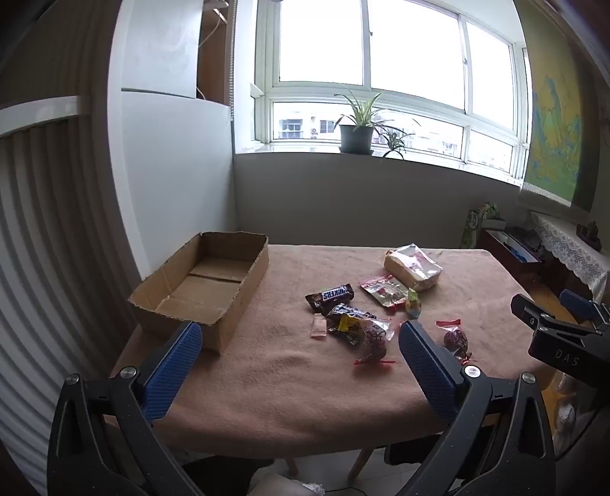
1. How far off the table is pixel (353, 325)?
2.0 centimetres
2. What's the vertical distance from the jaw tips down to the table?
17.2 centimetres
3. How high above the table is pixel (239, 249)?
2.9 centimetres
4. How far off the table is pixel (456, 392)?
19.9 centimetres
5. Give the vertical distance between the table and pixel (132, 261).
9.1 centimetres
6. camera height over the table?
26.6 centimetres
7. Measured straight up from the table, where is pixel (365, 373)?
0.0 centimetres
